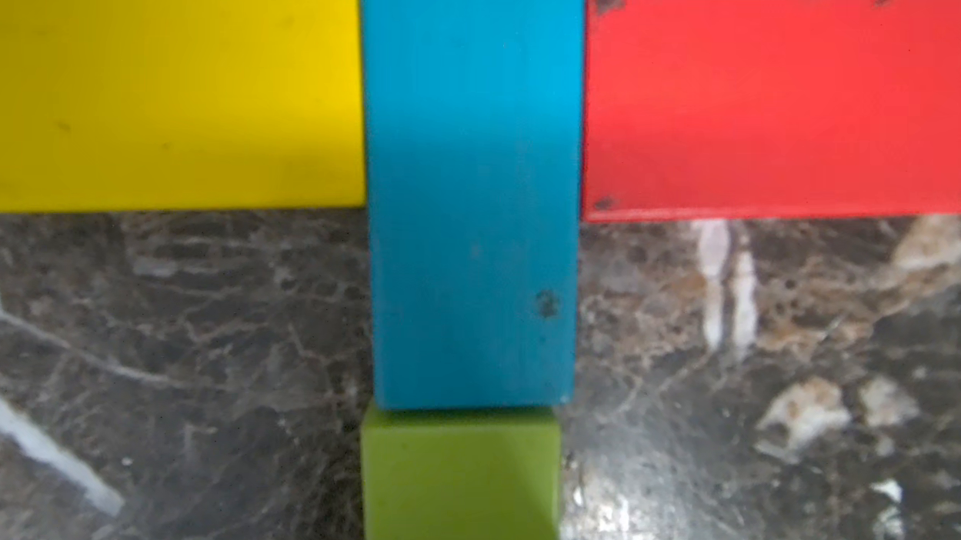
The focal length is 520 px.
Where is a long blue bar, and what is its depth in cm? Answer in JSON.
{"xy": [471, 125], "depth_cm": 6.9}
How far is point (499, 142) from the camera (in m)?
0.069
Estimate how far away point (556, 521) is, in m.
0.079
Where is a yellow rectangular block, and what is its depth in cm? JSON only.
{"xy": [127, 85], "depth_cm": 6.7}
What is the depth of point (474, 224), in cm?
7.1
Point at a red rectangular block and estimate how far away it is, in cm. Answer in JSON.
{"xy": [799, 102], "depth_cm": 6.9}
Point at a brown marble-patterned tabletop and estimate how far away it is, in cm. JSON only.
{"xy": [48, 445], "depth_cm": 9.0}
